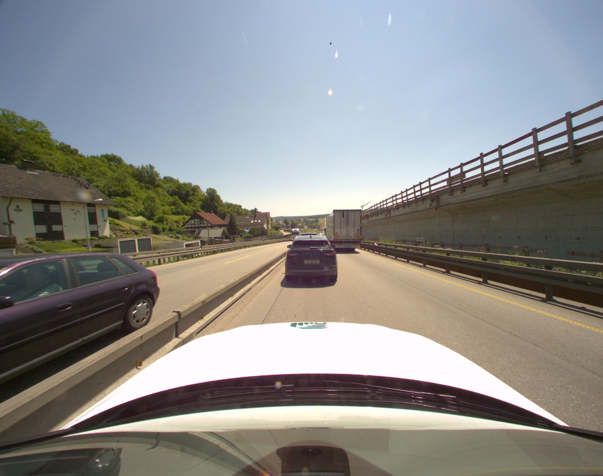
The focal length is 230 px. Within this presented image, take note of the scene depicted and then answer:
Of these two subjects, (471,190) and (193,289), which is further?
(471,190)

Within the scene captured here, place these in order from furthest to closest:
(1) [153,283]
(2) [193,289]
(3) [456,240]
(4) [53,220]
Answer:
(4) [53,220]
(3) [456,240]
(2) [193,289]
(1) [153,283]

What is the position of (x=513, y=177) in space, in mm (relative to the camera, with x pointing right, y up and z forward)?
(9164, 2563, 9933)

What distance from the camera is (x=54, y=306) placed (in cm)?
260

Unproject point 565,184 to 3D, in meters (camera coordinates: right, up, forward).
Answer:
(9.27, 1.83, 8.06)

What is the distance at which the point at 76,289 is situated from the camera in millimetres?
2913

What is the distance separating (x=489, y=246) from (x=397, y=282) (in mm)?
6893

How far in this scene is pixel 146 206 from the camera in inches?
2634

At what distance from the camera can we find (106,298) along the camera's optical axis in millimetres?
3269

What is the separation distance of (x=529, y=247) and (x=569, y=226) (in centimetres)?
191

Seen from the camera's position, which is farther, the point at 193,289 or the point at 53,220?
the point at 53,220

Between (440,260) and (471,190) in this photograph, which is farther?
(471,190)

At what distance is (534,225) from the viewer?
10.2m

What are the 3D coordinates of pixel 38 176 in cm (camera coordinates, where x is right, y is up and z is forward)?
(-3834, 846, 3238)

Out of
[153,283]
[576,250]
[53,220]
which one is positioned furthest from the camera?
[53,220]

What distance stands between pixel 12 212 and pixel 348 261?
40126 millimetres

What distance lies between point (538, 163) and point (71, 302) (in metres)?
13.7

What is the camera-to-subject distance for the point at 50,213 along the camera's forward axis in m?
30.6

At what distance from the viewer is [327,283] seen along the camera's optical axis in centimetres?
729

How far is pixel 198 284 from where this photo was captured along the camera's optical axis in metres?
7.87

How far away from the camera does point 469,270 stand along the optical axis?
9370mm

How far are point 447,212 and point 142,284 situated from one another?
1775 centimetres

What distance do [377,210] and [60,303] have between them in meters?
30.6
